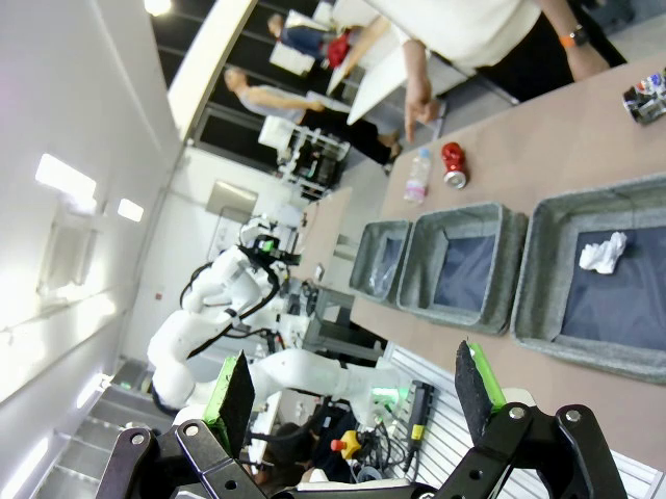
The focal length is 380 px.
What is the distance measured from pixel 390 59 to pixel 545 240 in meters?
2.310

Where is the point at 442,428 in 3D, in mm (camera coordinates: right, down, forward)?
(281, 430, 868)

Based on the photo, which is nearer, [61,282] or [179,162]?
[61,282]

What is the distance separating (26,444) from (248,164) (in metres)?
5.050

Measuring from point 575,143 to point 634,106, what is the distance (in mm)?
163

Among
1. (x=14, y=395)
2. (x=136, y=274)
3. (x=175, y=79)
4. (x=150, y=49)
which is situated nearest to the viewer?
(x=14, y=395)

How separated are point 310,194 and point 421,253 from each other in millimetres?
5177

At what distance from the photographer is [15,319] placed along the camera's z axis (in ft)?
6.074

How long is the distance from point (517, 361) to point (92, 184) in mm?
3214

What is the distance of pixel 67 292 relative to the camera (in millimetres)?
2679

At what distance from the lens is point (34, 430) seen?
2.251 meters

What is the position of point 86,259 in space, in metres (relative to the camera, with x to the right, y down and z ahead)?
(-2.182, 0.020, 2.957)

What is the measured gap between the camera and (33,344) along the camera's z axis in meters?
2.098

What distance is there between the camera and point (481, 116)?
2.500 meters

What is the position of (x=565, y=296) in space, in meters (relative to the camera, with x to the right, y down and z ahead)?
(0.353, 0.059, 0.499)

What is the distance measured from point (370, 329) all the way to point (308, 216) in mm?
1707

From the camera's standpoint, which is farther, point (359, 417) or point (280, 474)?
point (280, 474)

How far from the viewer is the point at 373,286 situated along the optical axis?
1.173 meters

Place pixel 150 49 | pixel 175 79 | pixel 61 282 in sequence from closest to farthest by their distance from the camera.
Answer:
pixel 61 282
pixel 150 49
pixel 175 79

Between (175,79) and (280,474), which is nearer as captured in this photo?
(280,474)

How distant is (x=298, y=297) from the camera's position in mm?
2398

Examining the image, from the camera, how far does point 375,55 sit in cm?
265.5

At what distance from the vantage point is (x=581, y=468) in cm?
7.0
